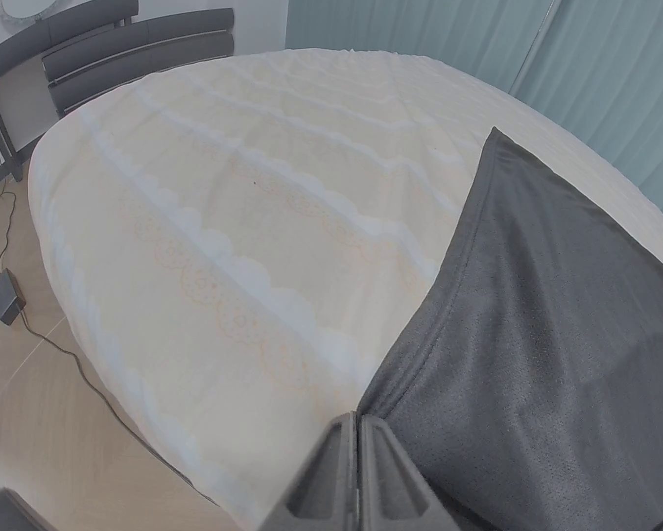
### For the log: distance between the spot at pixel x=485, y=68 and the spot at pixel x=406, y=357? Use centimeters. Roughly is fine. Digits only.
169

### Pick the farther one: the spot at pixel x=461, y=298 or the spot at pixel x=406, y=357.
spot at pixel x=461, y=298

### Measured from the camera, is the spot at pixel x=485, y=68 farther than the spot at pixel x=422, y=129? Yes or no?
yes

